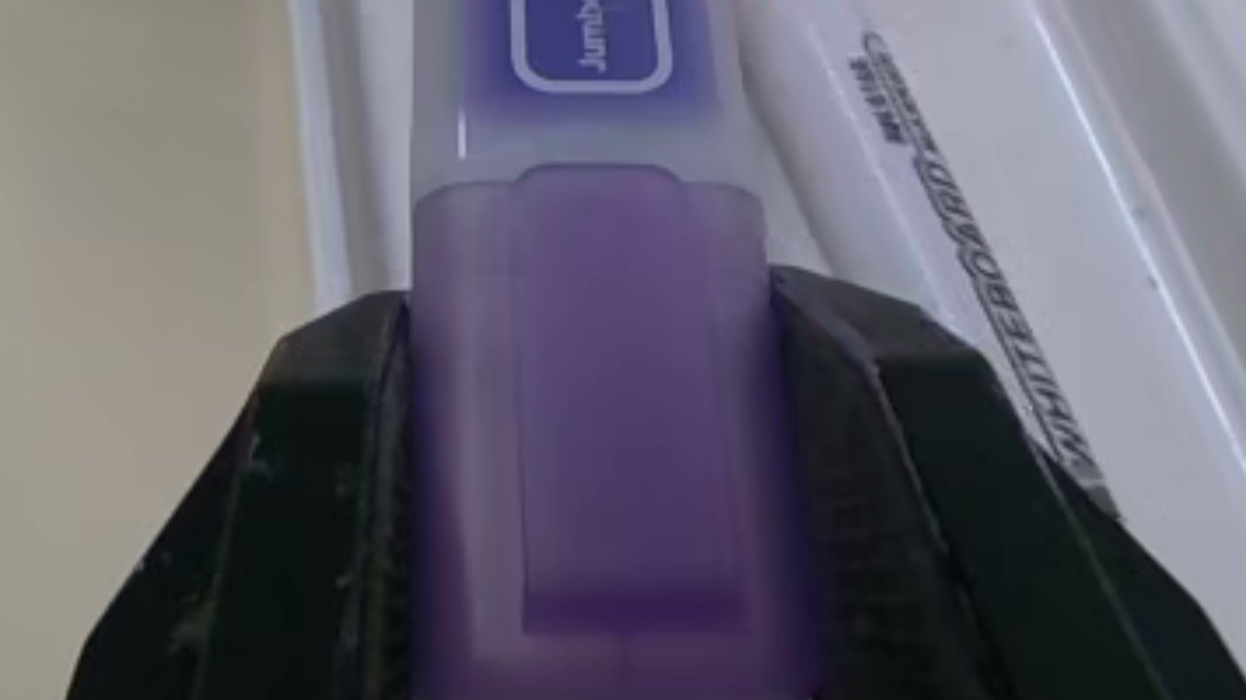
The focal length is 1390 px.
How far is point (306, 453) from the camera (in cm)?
7.4
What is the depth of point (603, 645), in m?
0.080
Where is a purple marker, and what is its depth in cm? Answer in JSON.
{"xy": [607, 498], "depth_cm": 8.3}
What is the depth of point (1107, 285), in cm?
14.0
